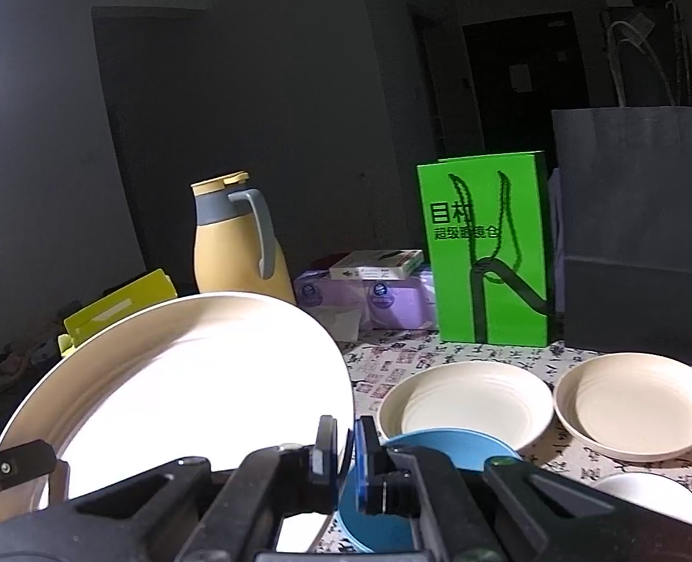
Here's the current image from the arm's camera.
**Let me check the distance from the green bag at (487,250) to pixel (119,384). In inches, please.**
20.9 inches

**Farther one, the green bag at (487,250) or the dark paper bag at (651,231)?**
the green bag

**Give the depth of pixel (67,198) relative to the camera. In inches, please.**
95.0 inches

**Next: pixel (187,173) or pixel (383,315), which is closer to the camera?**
pixel (383,315)

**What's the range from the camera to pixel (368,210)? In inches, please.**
123.0 inches

